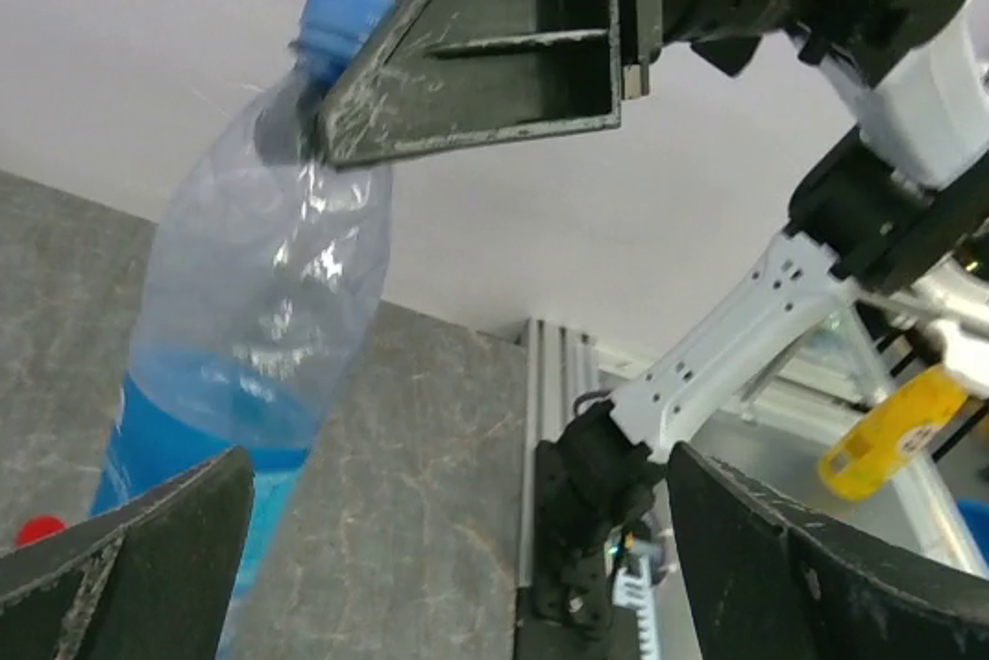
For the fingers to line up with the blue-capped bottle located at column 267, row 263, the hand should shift 46 millimeters to the left.
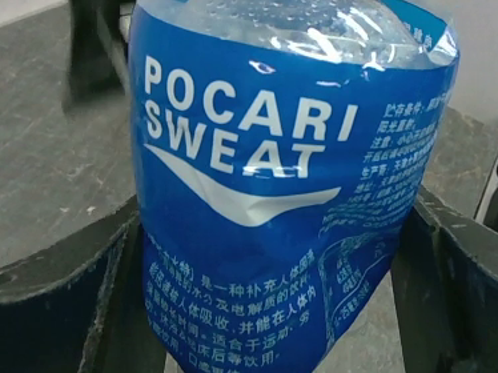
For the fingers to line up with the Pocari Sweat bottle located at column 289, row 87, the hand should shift 1 millimeter to the right.
